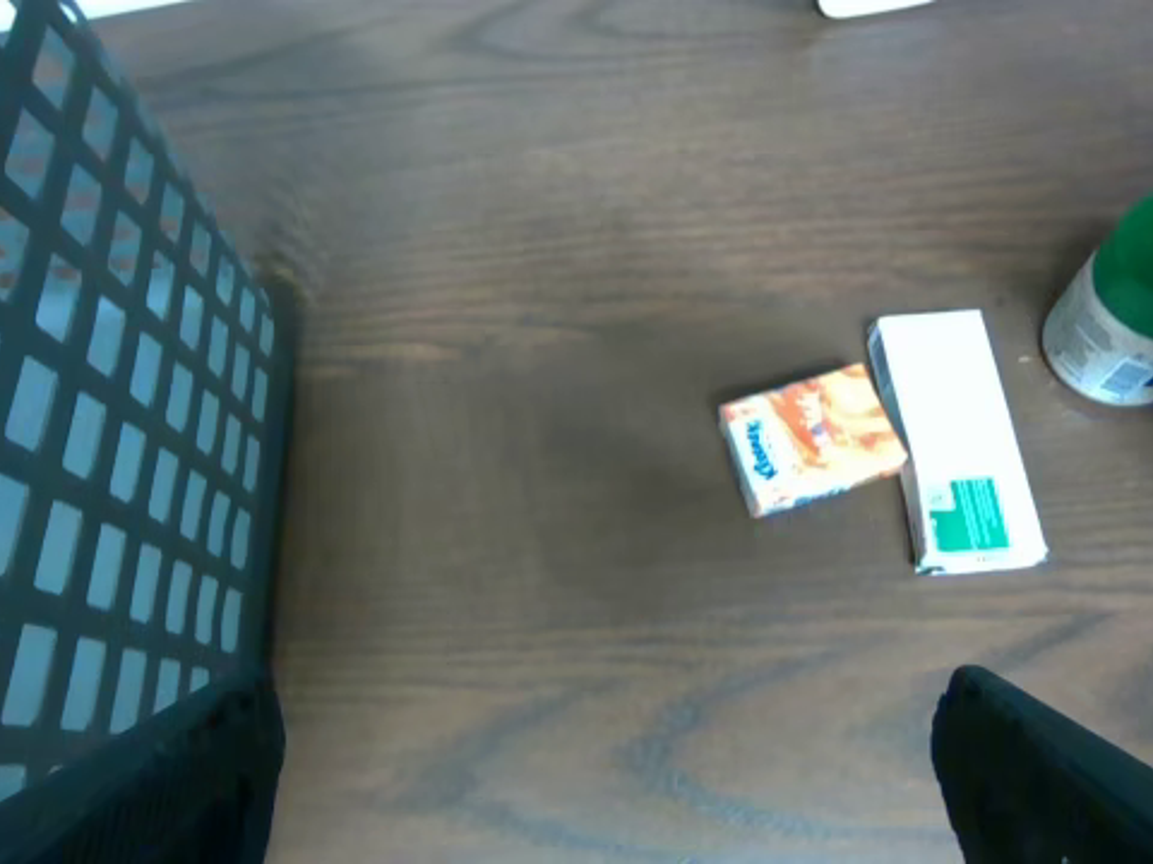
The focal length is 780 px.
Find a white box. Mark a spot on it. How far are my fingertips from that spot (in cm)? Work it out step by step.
Where the fingertips would meet: at (598, 708), depth ≈ 9.5 cm
White box: at (976, 531), depth ≈ 34.1 cm
Ahead = object depth - fingertip depth = 34.1 - 9.5 = 24.6 cm
Right of the fingertips ≈ 16.3 cm
Down from the fingertips ≈ 1.0 cm
Straight-line distance = √(ahead² + right² + down²) = √(24.6² + 16.3² + 1.0²) = 29.5 cm
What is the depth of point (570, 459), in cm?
40.1
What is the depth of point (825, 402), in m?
0.365
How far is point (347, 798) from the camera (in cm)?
35.0
